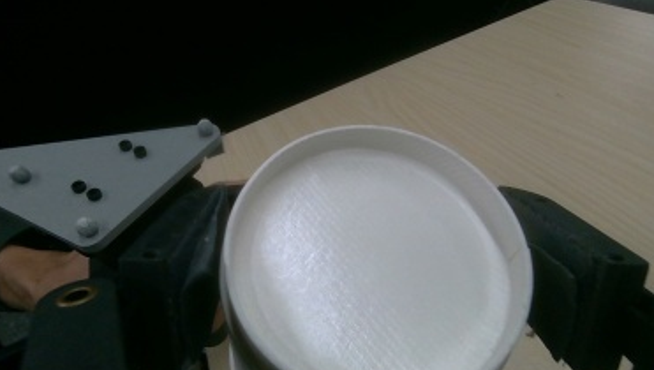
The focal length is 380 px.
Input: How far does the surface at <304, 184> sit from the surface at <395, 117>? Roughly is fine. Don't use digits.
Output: Thirty-five centimetres.
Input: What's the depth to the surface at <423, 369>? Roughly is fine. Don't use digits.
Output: Seven centimetres.
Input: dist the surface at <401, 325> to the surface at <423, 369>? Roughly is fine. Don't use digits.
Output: One centimetre.
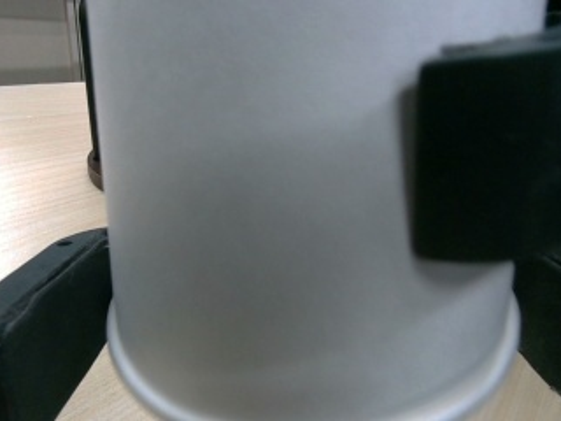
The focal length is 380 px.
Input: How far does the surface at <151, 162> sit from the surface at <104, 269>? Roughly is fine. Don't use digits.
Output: Four centimetres.
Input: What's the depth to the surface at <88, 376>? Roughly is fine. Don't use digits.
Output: Sixteen centimetres.
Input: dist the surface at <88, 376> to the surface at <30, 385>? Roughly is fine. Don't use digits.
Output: Eleven centimetres.
